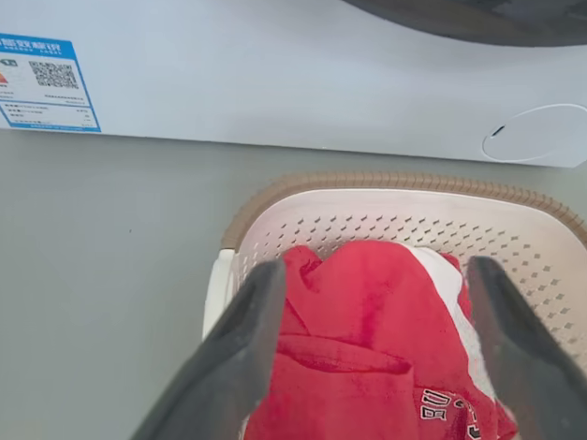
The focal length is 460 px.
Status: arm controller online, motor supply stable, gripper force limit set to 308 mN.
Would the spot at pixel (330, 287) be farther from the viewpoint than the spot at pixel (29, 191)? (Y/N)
N

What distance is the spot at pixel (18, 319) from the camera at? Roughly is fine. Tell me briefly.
I'd say 37 centimeters.

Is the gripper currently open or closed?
Open

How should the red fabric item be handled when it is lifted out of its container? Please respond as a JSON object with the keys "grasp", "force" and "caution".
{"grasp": "pinch a raised fold of the fabric", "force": "gentle but firm enough to prevent slipping", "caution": "lift slowly so that the fabric does not snag on the rim"}

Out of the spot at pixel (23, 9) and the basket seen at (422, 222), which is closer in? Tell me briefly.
The spot at pixel (23, 9), by the look of it.

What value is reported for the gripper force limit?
308 mN

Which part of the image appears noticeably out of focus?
The gripper fingers in the foreground

